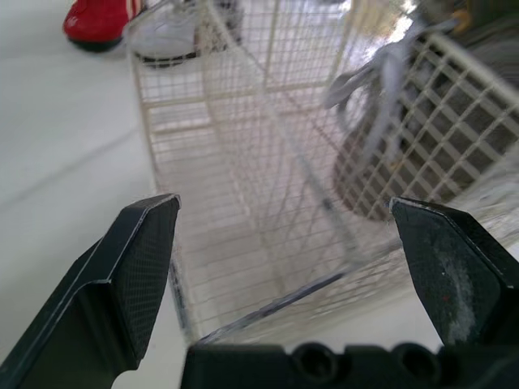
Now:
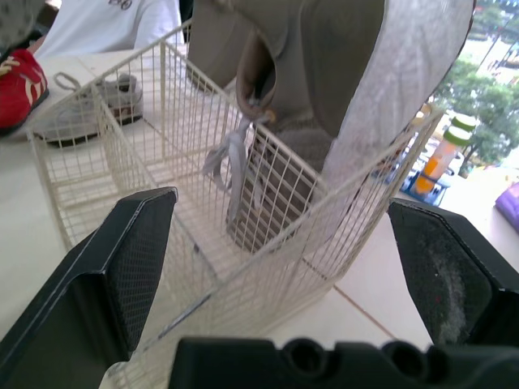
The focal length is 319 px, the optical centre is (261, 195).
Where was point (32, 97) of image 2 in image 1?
[132, 11]
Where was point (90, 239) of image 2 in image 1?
on the gripper
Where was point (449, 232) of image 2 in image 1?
on the gripper
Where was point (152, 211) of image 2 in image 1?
on the gripper
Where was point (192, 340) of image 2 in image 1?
on the gripper
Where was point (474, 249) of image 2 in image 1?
on the gripper
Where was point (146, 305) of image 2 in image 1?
on the gripper
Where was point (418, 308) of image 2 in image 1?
on the gripper
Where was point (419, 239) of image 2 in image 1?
on the gripper
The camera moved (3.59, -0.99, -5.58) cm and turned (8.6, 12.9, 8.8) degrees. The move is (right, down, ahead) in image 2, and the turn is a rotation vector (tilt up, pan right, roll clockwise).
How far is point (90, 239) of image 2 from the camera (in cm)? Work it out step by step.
In image 1: it moves with the camera, so can't triangulate
Depth ~ 6.5 cm
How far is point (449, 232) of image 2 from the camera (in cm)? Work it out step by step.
In image 1: it moves with the camera, so can't triangulate
Depth ~ 7.1 cm
